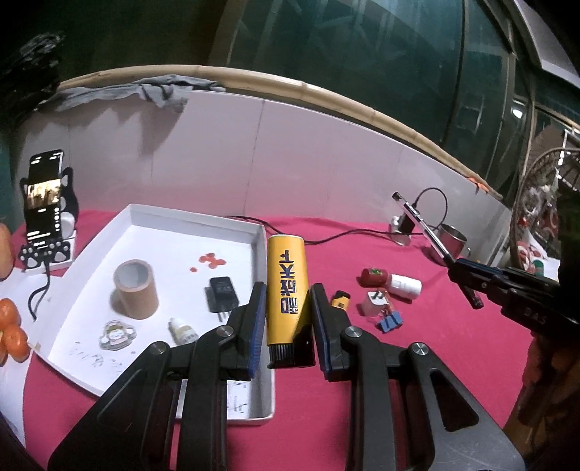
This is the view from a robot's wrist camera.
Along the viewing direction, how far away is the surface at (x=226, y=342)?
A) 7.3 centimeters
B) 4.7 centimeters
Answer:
A)
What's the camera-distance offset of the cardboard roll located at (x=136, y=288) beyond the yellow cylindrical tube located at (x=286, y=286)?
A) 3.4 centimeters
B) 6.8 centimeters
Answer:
B)
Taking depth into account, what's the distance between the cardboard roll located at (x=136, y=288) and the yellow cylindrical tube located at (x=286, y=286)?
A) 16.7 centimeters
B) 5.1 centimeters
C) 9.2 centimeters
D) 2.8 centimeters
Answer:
A)
